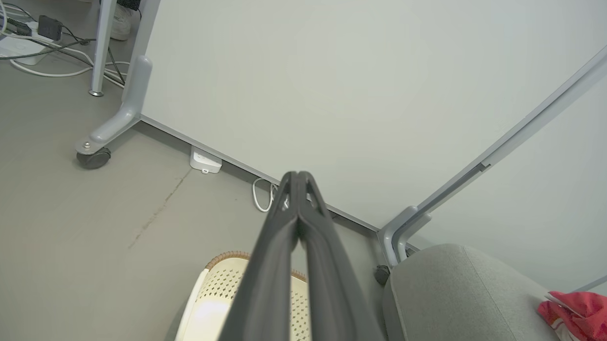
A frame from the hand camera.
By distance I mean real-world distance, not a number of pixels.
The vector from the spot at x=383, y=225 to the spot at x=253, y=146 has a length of 22.5 inches.
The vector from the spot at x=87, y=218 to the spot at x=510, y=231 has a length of 53.0 inches.
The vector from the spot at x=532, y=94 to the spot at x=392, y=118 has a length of 14.8 inches.
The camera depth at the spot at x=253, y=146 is 28.5 inches.
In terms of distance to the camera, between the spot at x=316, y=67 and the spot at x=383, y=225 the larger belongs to the spot at x=383, y=225.
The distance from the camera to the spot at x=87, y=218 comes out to 19.2 inches.
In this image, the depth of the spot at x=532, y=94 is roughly 24.2 inches.
